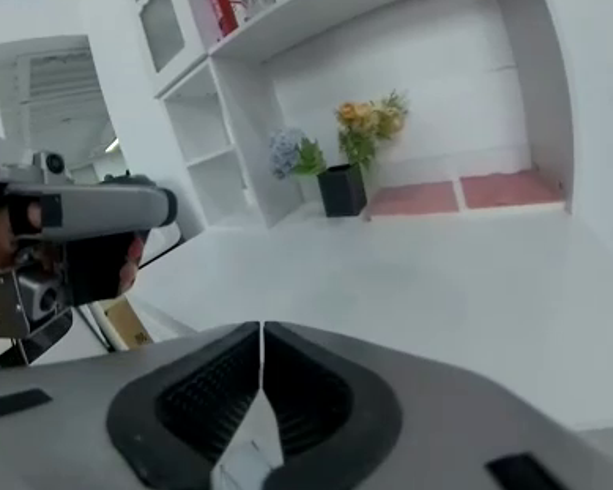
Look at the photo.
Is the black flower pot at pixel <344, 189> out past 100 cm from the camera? No.
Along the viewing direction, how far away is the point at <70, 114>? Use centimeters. 199.0 cm.
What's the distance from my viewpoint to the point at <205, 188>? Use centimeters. 75.9 cm.
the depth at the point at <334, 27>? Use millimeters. 488 mm.
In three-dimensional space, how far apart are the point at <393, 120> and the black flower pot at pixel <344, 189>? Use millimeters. 191 mm.
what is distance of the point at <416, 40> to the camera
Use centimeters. 43.7 cm.
